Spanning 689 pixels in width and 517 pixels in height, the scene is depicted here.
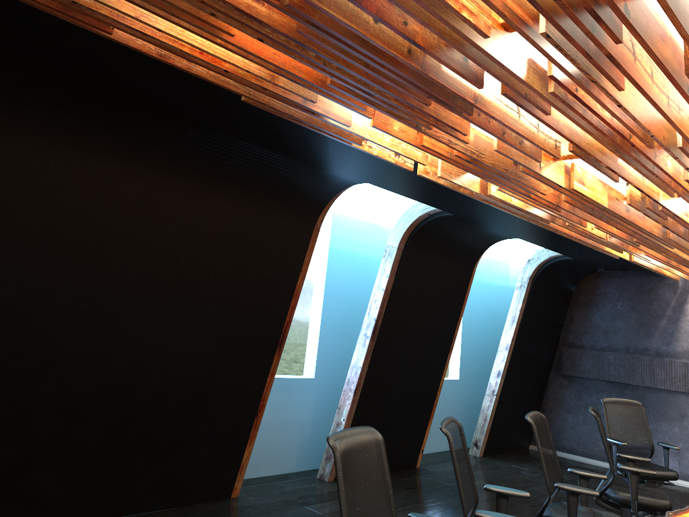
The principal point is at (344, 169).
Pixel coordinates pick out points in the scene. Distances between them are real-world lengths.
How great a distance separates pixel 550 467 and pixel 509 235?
3.31m

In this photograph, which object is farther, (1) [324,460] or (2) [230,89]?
(1) [324,460]

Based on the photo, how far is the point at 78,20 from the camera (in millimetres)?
2572

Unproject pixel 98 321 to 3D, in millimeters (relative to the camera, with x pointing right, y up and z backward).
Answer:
(-1872, -1152, -4491)

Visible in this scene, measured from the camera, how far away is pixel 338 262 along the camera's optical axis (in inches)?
306

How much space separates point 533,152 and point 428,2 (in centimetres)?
194

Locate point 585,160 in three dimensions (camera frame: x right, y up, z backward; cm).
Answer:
(152, 6, -373)

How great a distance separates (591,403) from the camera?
9.60m

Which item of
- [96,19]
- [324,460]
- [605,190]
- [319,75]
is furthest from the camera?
[324,460]

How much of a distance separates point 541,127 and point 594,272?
7.46 metres

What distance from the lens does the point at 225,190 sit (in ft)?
16.6

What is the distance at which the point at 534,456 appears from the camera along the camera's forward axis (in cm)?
946

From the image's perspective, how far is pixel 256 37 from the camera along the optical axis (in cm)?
257

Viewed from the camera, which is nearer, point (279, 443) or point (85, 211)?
point (85, 211)

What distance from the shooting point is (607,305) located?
32.2 ft

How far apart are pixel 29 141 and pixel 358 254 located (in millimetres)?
4915

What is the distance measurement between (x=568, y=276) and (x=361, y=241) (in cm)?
393

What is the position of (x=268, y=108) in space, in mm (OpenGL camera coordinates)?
(-446, 360, -3476)

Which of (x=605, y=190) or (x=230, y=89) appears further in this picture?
(x=605, y=190)

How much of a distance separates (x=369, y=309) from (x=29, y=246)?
389 cm

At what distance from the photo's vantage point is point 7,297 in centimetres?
403

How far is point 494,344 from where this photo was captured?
10491 mm

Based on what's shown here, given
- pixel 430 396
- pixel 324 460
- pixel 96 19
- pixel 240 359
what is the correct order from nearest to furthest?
pixel 96 19 → pixel 240 359 → pixel 324 460 → pixel 430 396
